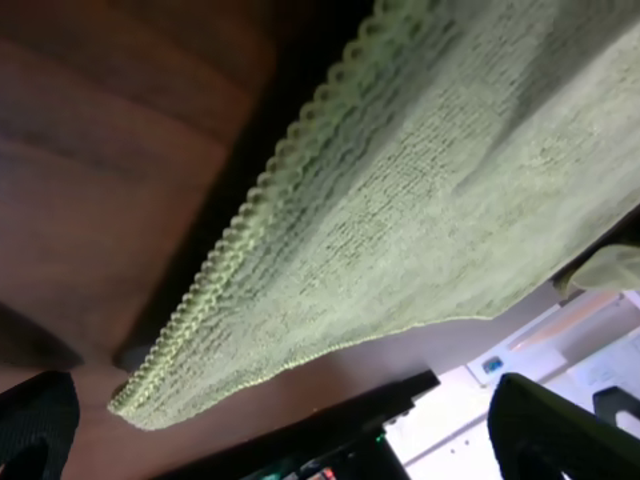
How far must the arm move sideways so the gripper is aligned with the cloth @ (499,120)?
right 2.0 inches
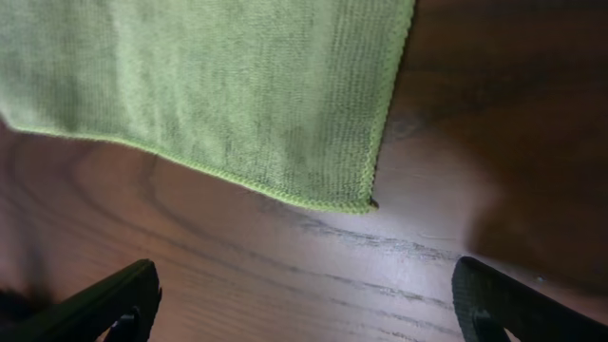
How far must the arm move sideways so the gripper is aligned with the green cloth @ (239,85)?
left 1.0 inches
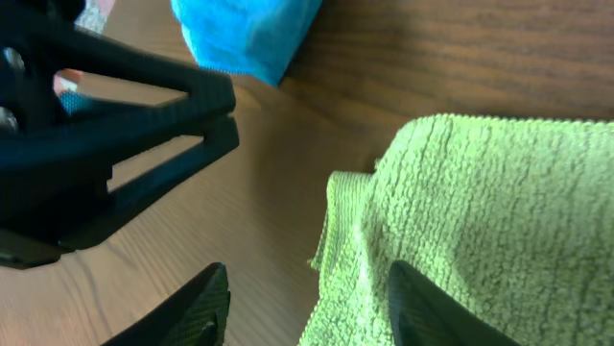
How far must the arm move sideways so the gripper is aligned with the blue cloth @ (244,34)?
left 1.9 inches
